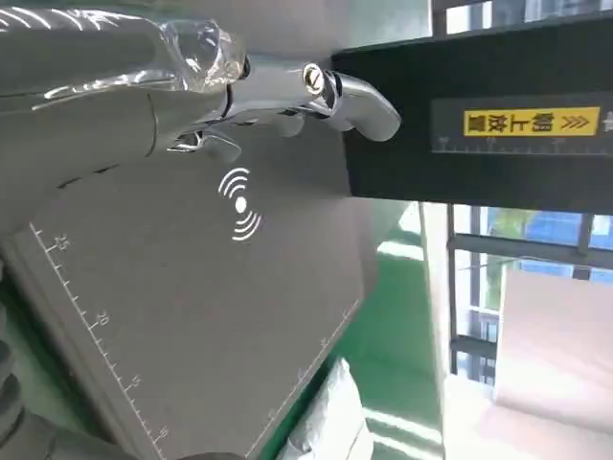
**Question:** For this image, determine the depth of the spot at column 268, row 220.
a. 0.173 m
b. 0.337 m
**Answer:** b

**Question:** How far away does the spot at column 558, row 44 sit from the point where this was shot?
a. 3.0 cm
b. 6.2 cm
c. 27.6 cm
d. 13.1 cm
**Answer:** c

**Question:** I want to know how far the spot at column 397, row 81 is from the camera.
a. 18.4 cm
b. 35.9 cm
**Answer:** b

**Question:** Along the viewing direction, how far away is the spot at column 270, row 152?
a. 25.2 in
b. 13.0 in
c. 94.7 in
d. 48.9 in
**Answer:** b

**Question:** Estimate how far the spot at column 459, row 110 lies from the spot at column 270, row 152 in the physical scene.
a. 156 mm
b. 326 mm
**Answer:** a

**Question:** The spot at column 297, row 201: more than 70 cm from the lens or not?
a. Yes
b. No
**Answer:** b

